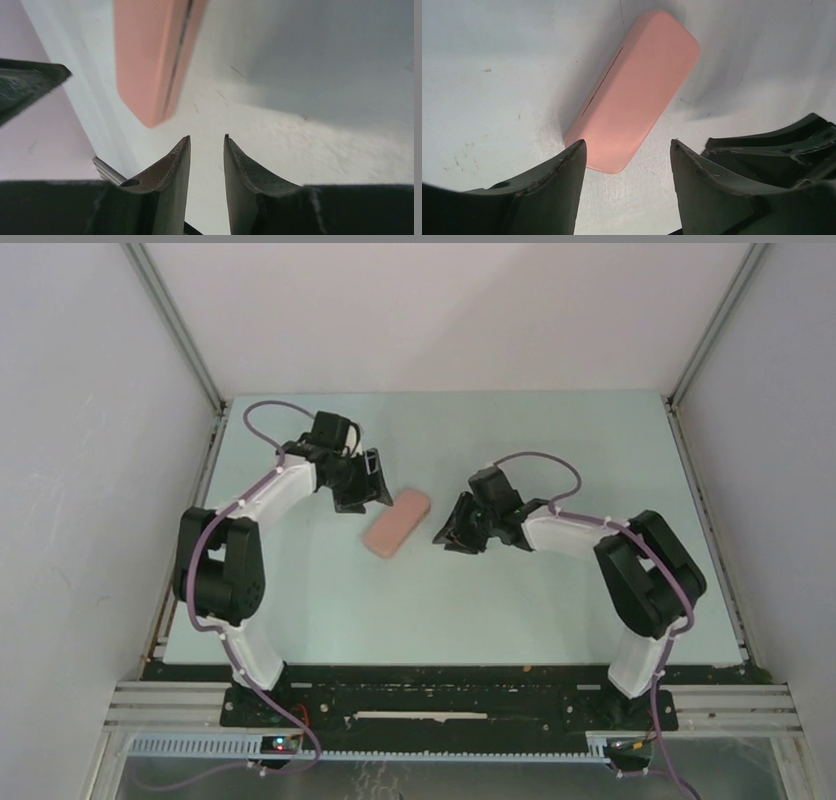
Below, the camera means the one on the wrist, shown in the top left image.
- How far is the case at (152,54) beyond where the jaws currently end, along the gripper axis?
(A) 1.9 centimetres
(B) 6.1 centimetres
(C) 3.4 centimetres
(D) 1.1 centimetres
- B
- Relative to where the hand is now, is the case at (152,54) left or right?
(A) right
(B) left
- B
